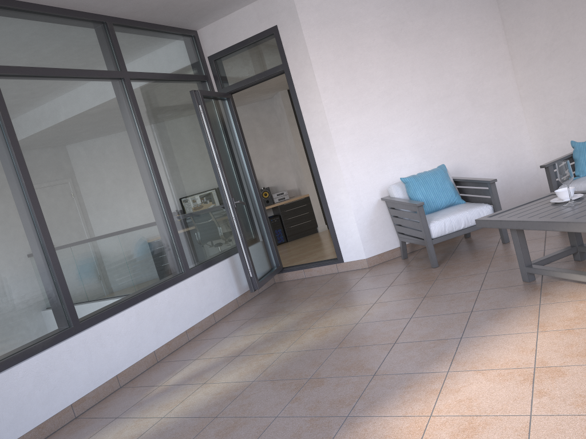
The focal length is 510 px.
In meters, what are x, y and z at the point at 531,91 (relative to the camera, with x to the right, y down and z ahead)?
(2.58, -1.39, 5.49)

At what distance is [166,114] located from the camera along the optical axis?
4.84 meters

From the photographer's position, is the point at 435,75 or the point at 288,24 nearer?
the point at 288,24

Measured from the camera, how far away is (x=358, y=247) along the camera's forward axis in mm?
5183

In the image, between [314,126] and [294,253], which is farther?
[294,253]

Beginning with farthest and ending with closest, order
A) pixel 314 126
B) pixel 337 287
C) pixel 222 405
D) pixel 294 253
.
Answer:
pixel 294 253, pixel 314 126, pixel 337 287, pixel 222 405

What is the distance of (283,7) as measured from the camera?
498 cm

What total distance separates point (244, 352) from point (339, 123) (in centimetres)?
251

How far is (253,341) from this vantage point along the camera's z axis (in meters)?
3.90

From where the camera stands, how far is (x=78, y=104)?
13.0 ft

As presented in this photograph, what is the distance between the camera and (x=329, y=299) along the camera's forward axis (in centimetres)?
444

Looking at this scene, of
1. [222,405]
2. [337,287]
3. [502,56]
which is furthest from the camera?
[502,56]

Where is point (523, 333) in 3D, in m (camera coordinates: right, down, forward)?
(1.23, 0.61, 2.71)

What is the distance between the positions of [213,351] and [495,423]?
7.92 ft

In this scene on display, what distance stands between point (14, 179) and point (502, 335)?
10.5 ft

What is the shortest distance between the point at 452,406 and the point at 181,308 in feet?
9.02

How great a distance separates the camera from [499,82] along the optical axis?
220 inches

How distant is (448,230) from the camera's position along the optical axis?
448 cm

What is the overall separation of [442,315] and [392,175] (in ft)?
7.26

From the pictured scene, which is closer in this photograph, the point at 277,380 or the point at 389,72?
the point at 277,380

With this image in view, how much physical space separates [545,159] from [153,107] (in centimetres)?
419

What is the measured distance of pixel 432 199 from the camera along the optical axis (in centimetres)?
480

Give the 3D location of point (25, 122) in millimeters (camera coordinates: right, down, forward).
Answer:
(-1873, -679, 3553)
